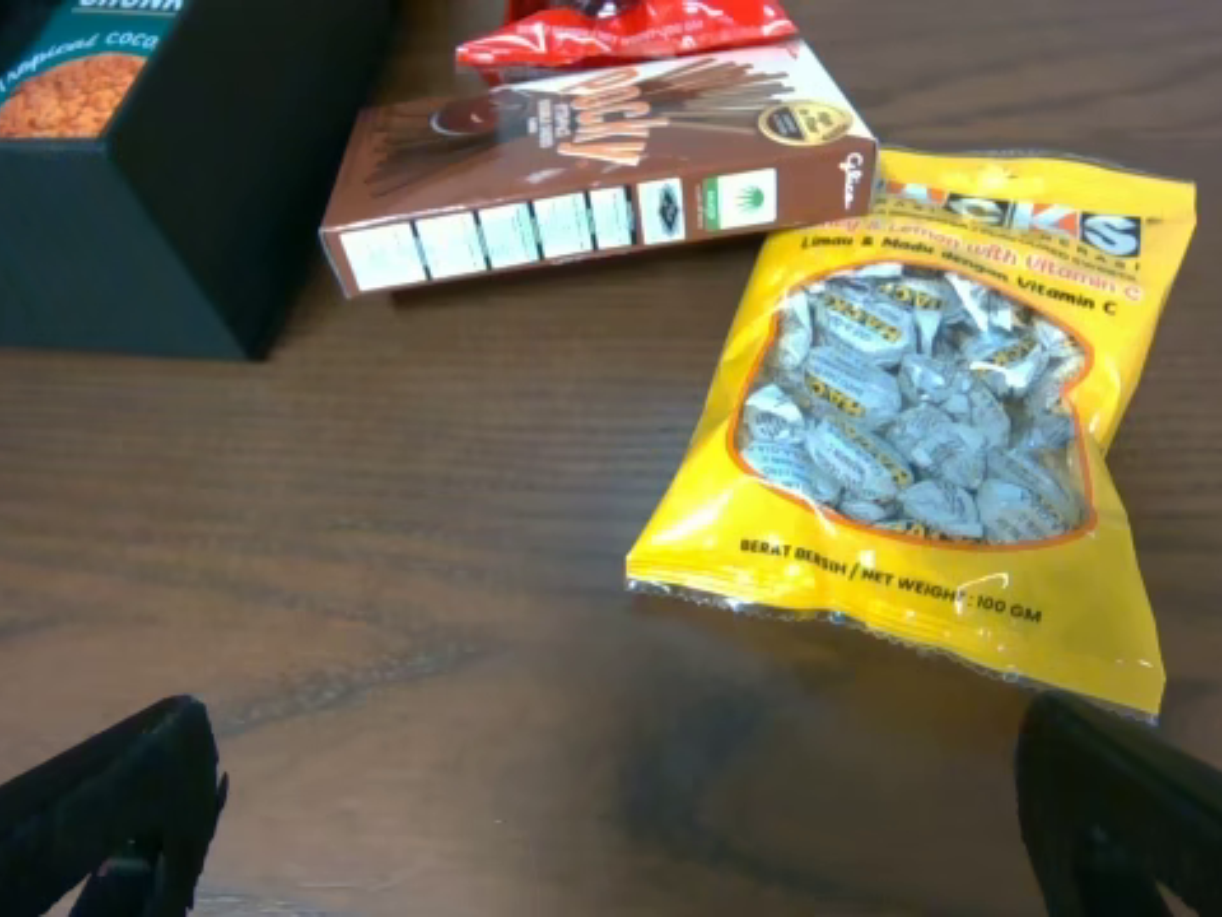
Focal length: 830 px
I'm curious how long the box located at (596, 164) is. Somewhere around 5.6 inches.
Which is farther out, the box located at (596, 164) or the yellow bag? The box is further.
